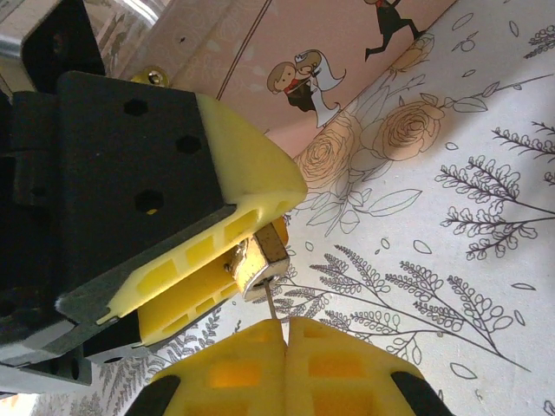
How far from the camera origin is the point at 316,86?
0.476 feet

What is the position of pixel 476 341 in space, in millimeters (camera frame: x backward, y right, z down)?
(-89, 52, 36)

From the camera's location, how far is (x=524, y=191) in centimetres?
9.5

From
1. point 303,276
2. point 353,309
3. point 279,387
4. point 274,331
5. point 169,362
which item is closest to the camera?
point 279,387

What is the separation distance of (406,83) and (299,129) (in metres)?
0.049

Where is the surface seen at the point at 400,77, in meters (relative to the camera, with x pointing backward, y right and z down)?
(-0.143, 0.051, -0.055)

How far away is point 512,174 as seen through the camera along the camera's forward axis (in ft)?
0.323

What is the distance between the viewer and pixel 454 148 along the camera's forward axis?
0.114 m

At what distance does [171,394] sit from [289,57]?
0.385ft

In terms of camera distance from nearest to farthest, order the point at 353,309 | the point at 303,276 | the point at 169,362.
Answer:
1. the point at 353,309
2. the point at 303,276
3. the point at 169,362

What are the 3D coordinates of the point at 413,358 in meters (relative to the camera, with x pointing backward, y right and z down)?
(-0.098, 0.039, 0.044)

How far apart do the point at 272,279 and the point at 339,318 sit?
0.122 feet

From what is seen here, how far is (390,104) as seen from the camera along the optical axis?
14.1 cm

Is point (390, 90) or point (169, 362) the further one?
point (169, 362)

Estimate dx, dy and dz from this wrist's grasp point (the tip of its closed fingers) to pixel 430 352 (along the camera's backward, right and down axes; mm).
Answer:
(-2, 42, 6)

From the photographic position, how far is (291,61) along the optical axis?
0.434 feet

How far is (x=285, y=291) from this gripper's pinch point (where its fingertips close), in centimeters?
4.8

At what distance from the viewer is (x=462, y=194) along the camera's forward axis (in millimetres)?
106

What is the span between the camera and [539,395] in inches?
3.04

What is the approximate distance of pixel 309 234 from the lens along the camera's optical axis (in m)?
0.145

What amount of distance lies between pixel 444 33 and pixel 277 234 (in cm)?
11.1

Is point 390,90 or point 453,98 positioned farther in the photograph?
point 390,90

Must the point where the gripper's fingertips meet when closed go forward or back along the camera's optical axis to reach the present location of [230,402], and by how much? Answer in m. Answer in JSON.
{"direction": "back", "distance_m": 0.035}

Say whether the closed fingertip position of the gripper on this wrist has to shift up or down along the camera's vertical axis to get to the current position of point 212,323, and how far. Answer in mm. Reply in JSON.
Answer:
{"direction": "down", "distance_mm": 22}

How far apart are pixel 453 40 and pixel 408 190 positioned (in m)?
0.064

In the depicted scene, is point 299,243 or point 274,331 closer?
point 274,331

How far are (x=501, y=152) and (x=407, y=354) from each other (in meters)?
0.068
